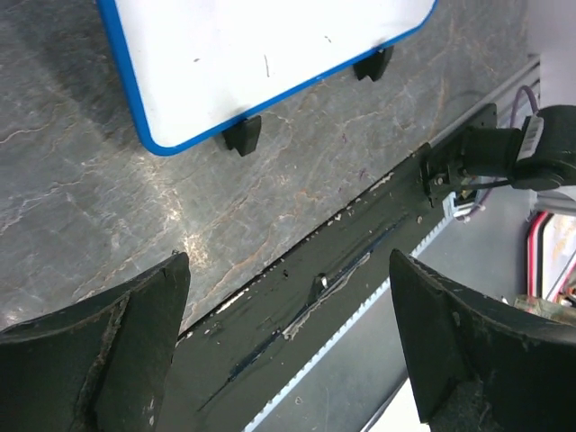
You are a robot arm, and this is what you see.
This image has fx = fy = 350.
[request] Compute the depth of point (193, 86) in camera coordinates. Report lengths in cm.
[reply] ~18.4 cm.
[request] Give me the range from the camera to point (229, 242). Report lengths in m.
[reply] ~0.269 m.
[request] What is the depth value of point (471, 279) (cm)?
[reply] ~58.2 cm.
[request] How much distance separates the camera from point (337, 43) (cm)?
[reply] ~25.5 cm.
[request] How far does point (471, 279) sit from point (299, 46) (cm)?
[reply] ~50.7 cm.
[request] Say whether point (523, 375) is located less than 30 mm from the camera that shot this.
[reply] No.
